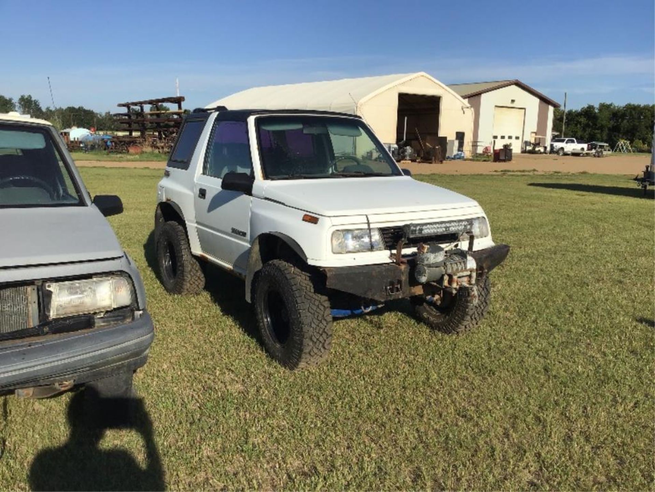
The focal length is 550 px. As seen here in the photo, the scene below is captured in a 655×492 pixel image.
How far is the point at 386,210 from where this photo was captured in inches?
149

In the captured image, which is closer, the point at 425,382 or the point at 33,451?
the point at 33,451

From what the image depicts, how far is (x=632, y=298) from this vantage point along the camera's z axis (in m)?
5.75

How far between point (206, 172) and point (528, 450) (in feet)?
11.9

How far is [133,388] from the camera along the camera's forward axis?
3238 mm

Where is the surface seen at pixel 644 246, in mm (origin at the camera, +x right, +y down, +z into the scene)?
(4905, 8, 8516)

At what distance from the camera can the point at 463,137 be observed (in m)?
37.8

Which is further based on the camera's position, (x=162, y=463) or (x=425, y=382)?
(x=425, y=382)

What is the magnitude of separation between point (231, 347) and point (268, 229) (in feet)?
3.35

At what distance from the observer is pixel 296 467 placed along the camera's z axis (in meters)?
2.90

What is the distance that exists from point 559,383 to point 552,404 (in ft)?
1.12

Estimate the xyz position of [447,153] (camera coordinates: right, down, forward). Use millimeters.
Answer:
(8030, -6162, 36719)

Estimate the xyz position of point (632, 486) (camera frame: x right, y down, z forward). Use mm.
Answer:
(1561, 1228, 2811)

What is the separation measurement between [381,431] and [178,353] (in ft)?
5.92

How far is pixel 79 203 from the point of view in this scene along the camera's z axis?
147 inches

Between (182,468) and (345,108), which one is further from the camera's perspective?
(345,108)

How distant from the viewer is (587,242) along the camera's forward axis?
28.5 ft

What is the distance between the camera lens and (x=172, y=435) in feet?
10.4

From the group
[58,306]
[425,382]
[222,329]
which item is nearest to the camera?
[58,306]

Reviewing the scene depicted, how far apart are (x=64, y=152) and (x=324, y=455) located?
106 inches

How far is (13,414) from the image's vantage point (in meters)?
3.33

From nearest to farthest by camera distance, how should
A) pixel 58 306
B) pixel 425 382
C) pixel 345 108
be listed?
1. pixel 58 306
2. pixel 425 382
3. pixel 345 108

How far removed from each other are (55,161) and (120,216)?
6.99 metres
